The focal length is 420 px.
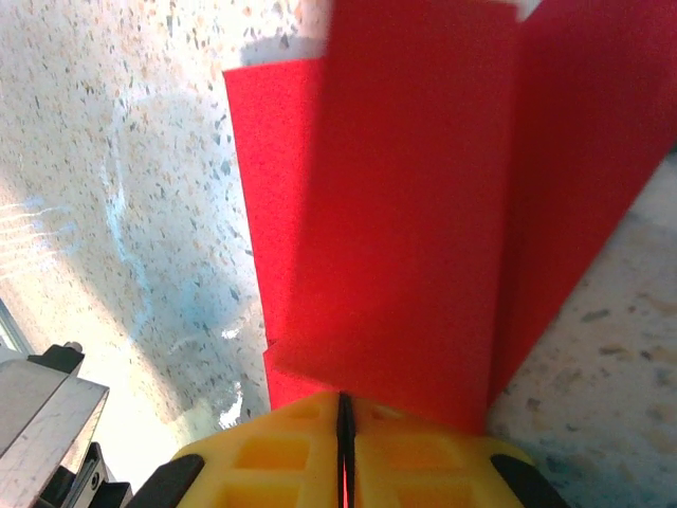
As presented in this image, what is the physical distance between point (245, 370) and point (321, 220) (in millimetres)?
65

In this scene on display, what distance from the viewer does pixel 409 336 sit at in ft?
0.239

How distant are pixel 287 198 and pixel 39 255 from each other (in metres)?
0.268

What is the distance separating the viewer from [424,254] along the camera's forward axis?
0.217 feet

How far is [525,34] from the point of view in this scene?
4.9 cm

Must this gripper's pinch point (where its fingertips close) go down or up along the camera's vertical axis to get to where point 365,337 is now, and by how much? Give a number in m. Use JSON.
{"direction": "up", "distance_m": 0.019}

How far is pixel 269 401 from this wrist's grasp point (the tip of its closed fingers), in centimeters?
3.5

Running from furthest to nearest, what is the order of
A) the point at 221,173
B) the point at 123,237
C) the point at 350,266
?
the point at 123,237 > the point at 221,173 > the point at 350,266

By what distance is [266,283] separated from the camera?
0.097 meters

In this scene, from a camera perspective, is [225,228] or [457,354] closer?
[457,354]

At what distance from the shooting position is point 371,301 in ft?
0.251

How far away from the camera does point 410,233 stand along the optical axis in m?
0.067

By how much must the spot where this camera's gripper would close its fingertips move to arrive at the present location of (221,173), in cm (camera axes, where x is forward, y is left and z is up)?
(0.8, 3.0, 5.5)

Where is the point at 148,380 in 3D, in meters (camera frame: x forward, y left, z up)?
(0.194, 0.090, -0.058)

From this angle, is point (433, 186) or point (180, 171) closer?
point (433, 186)

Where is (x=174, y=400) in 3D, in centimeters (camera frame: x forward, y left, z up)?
(17.7, 7.2, -6.1)

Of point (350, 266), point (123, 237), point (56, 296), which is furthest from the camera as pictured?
point (56, 296)

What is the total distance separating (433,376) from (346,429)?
18 mm

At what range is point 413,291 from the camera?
0.070 m

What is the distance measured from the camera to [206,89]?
95 mm

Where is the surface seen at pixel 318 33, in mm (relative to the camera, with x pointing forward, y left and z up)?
(69, 4, 38)

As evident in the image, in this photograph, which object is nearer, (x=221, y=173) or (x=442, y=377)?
(x=442, y=377)

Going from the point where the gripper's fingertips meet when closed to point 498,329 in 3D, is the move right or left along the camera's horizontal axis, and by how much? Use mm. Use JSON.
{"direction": "right", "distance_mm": 23}

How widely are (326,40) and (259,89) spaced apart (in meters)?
0.018

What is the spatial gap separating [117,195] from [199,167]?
0.204ft

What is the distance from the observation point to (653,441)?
0.175ft
